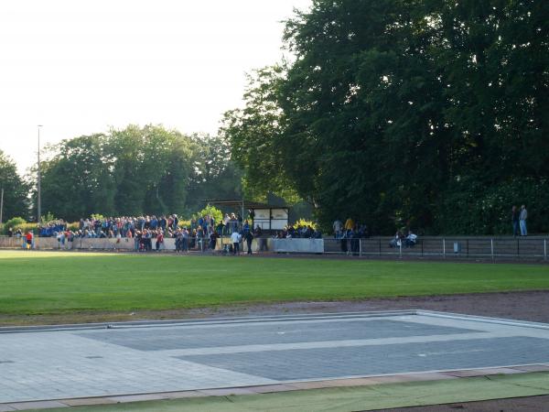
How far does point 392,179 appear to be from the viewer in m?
53.6

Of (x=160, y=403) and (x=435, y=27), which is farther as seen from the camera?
(x=435, y=27)

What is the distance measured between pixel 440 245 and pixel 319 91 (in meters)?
14.6

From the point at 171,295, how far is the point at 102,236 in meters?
57.9

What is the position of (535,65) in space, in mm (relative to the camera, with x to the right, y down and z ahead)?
(12065, -6487, 43969)

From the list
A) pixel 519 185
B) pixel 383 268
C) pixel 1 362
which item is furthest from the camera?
pixel 519 185

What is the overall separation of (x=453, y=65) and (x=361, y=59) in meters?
7.63

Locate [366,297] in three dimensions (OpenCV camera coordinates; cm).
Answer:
(210, 208, 2178)

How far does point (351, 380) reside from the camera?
1007 centimetres

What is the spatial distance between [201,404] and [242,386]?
3.12 ft

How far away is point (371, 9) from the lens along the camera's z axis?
184 ft

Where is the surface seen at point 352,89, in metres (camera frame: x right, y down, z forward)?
(4.73, -7.05, 57.53)

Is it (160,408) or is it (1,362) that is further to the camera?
(1,362)

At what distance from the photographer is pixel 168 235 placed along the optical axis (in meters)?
70.4

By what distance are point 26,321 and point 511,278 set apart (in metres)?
16.9

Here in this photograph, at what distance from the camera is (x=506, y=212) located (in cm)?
4850

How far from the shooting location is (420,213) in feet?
183

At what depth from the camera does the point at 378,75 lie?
51.8m

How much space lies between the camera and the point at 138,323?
1574cm

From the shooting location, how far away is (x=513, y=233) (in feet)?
153

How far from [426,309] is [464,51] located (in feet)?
104

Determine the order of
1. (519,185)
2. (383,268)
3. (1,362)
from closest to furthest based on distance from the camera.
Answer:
(1,362) → (383,268) → (519,185)
